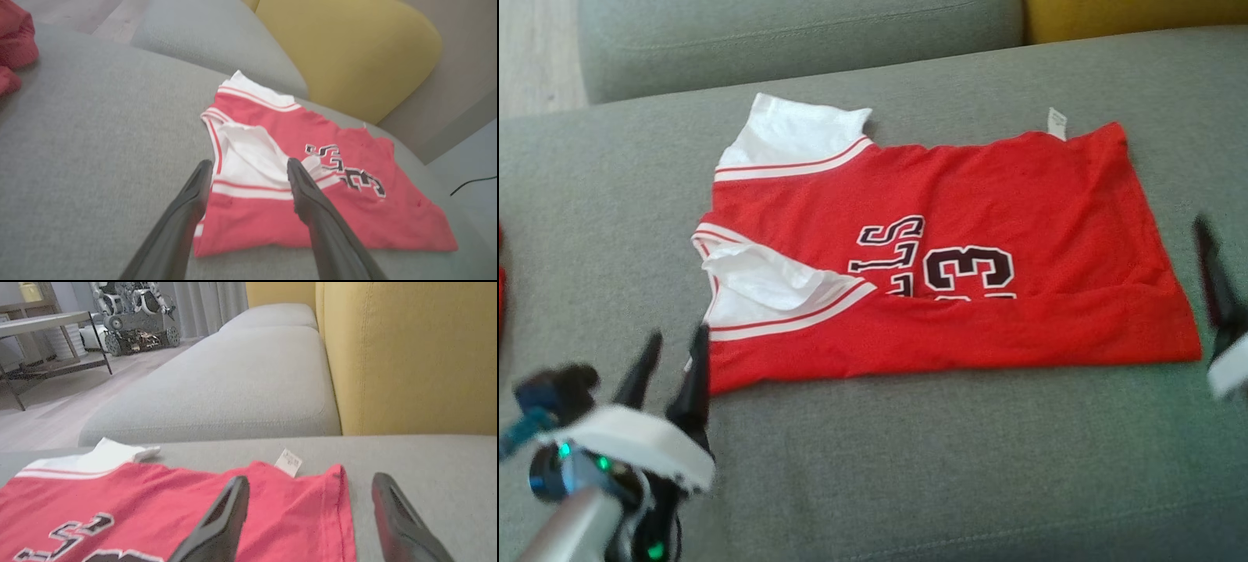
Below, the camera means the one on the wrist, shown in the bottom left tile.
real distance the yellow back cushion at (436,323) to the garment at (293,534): 0.39m
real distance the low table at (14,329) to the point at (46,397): 0.47m
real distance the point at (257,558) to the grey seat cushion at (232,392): 0.51m
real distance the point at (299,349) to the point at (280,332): 0.30m
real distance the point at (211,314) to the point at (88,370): 1.51m
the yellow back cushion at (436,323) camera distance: 0.43m
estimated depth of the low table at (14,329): 1.96m
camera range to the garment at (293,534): 0.24m
